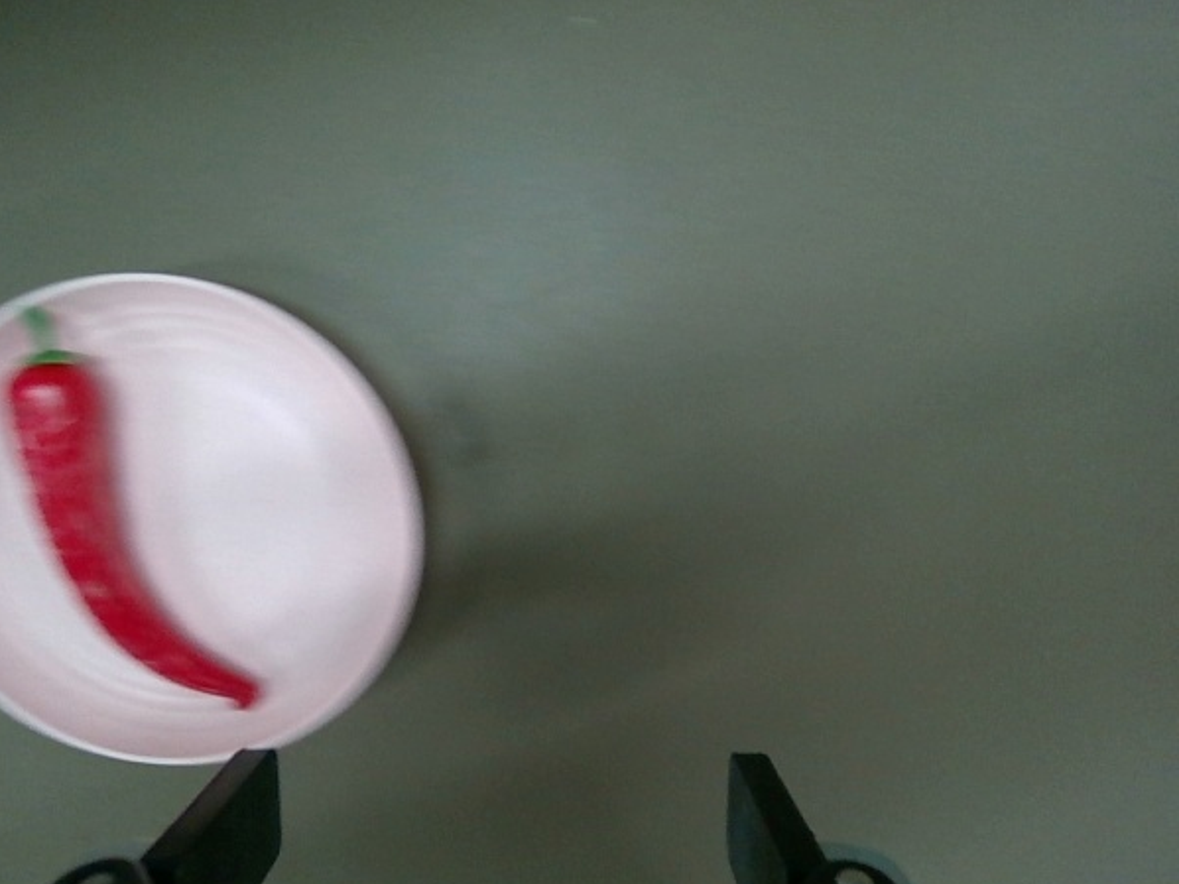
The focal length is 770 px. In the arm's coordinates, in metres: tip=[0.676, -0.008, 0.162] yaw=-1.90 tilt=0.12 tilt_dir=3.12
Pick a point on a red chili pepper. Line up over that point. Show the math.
Red chili pepper: pixel (58, 402)
Going straight down, the gripper lands at: (517, 546)
Offset right in the picture ≈ -0.173 m
Offset up in the picture ≈ 0.069 m
Picture right, in the arm's axes = (cos(yaw), sin(yaw)) = (cos(-1.90), sin(-1.90)) = (-0.323, -0.946)
Picture up, in the arm's axes = (-sin(yaw), cos(yaw)) = (0.946, -0.323)
Move = offset right × picture right + offset up × picture up = -0.173 × (-0.323, -0.946) + 0.069 × (0.946, -0.323) = (0.121, 0.141) m
New position = tip + move = (0.676, -0.008) + (0.121, 0.141) = (0.797, 0.133) m
Distance to move = √(0.121² + 0.141²) = 0.186 m
Lined up before moving (within 0.02 m)? 0.186 ≥ 0.02, so no
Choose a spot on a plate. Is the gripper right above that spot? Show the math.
Plate: pixel (266, 489)
Going straight down, the gripper lands at: (517, 546)
Offset right in the picture ≈ -0.103 m
Offset up in the picture ≈ 0.029 m
Picture right, in the arm's axes = (cos(yaw), sin(yaw)) = (cos(-1.90), sin(-1.90)) = (-0.323, -0.946)
Picture up, in the arm's axes = (-sin(yaw), cos(yaw)) = (0.946, -0.323)
Move = offset right × picture right + offset up × picture up = -0.103 × (-0.323, -0.946) + 0.029 × (0.946, -0.323) = (0.061, 0.088) m
New position = tip + move = (0.676, -0.008) + (0.061, 0.088) = (0.737, 0.080) m
Distance to move = √(0.061² + 0.088²) = 0.107 m
Lined up (within 0.02 m)? 0.107 ≥ 0.02, so no
